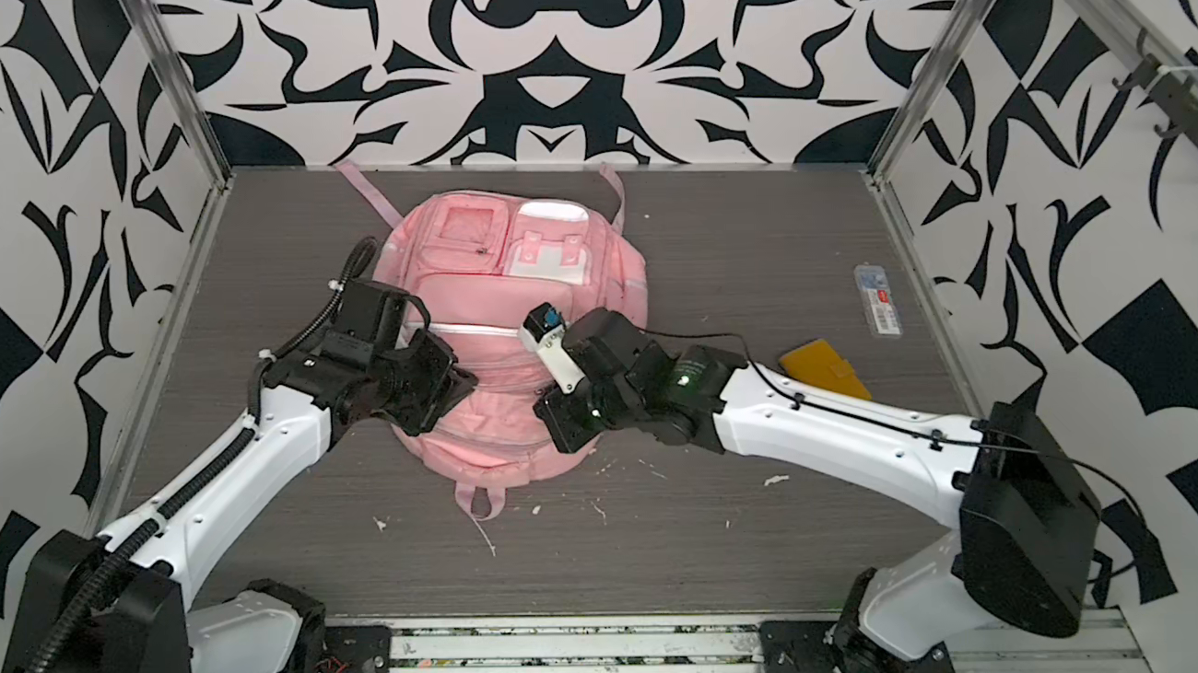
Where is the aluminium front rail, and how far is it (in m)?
(431, 657), 0.767 m
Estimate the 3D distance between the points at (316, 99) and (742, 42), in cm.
70.6
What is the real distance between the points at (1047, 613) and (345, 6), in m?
1.025
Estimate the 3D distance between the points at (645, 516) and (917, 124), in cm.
81.3
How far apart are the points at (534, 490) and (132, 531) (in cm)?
51.6
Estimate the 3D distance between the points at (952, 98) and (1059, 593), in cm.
87.9
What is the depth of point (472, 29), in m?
1.077
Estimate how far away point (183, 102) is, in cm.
114.1
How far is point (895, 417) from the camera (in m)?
0.499
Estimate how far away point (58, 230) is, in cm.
86.6
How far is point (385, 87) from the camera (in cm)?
116.4
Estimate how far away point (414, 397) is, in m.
0.726
